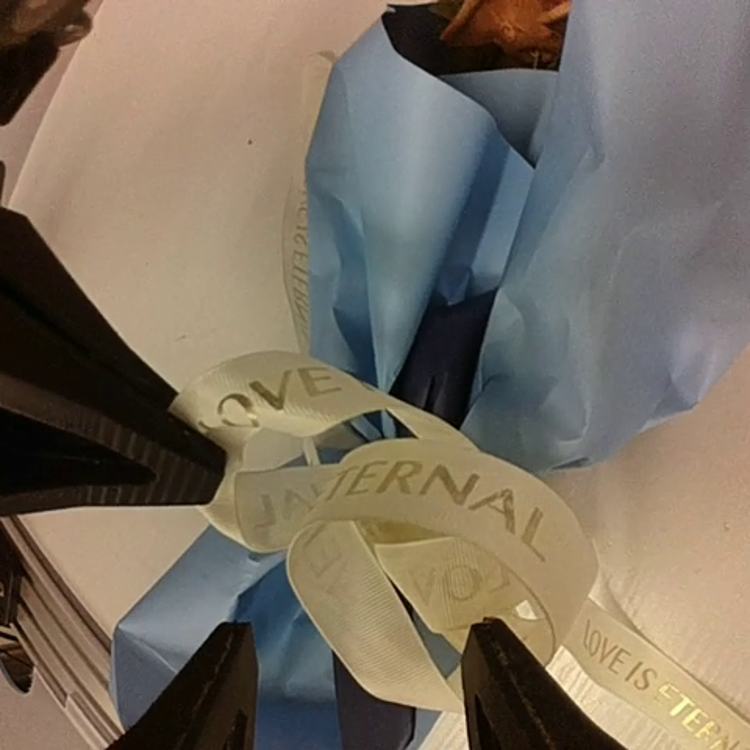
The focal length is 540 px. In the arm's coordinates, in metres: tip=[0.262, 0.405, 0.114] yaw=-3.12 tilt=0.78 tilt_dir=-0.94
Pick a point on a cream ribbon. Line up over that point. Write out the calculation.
Cream ribbon: pixel (428, 519)
Where the gripper would land: (417, 615)
Gap right in the picture ≈ 0.009 m
Gap up in the picture ≈ 0.025 m
Picture right, in the arm's axes = (cos(yaw), sin(yaw)) = (cos(-3.12), sin(-3.12)) = (-1.000, -0.022)
Picture up, in the arm's axes = (-sin(yaw), cos(yaw)) = (0.022, -1.000)
Move = gap right × picture right + gap up × picture up = 0.009 × (-1.000, -0.022) + 0.025 × (0.022, -1.000) = (-0.008, -0.025) m
New position = tip + move = (0.262, 0.405) + (-0.008, -0.025) = (0.254, 0.380) m
Distance to move = √((-0.008)² + (-0.025)²) = 0.026 m
Lined up already (within 0.02 m)? 0.026 ≥ 0.02, so no
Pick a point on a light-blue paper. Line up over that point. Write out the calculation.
Light-blue paper: pixel (697, 136)
Where the gripper would land: (417, 615)
Gap right in the picture ≈ 0.071 m
Gap up in the picture ≈ 0.102 m
Picture right, in the arm's axes = (cos(yaw), sin(yaw)) = (cos(-3.12), sin(-3.12)) = (-1.000, -0.022)
Picture up, in the arm's axes = (-sin(yaw), cos(yaw)) = (0.022, -1.000)
Move = gap right × picture right + gap up × picture up = 0.071 × (-1.000, -0.022) + 0.102 × (0.022, -1.000) = (-0.069, -0.104) m
New position = tip + move = (0.262, 0.405) + (-0.069, -0.104) = (0.193, 0.301) m
Distance to move = √((-0.069)² + (-0.104)²) = 0.125 m
Lined up already (within 0.02 m)? 0.125 ≥ 0.02, so no
